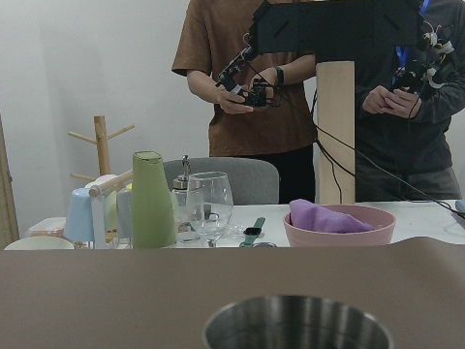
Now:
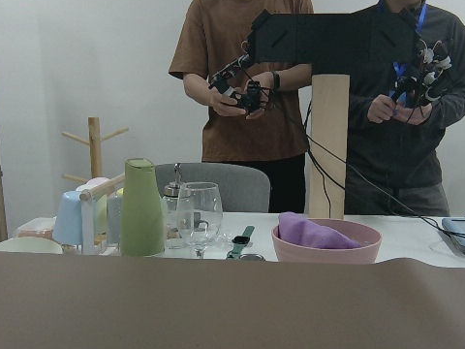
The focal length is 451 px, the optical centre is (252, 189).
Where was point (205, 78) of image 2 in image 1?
[209, 74]
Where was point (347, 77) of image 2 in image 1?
[352, 63]
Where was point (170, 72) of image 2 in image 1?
[173, 69]
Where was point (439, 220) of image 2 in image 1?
[452, 202]
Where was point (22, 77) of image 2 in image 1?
[27, 83]
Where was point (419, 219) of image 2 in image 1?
[432, 203]
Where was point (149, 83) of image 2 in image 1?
[153, 83]
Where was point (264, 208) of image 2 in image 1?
[274, 200]
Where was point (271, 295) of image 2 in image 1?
[286, 278]
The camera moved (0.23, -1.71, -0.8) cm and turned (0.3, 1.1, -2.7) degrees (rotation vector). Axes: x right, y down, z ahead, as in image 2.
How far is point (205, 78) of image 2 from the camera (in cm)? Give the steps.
Same point in image 1: (209, 74)
Lens distortion: small
Without the rotation = (209, 74) rotated by (-0.3, -1.1, 2.7) degrees = (206, 74)
Disparity in y = 74 − 78 = -4 px, too small to triangulate
Depth ≈ 160.6 cm
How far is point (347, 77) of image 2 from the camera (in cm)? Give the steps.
Same point in image 1: (352, 63)
Lens distortion: small
Without the rotation = (352, 63) rotated by (-0.3, -1.1, 2.7) degrees = (349, 71)
Disparity in y = 71 − 77 = -6 px, too small to triangulate
Depth ≈ 117.2 cm
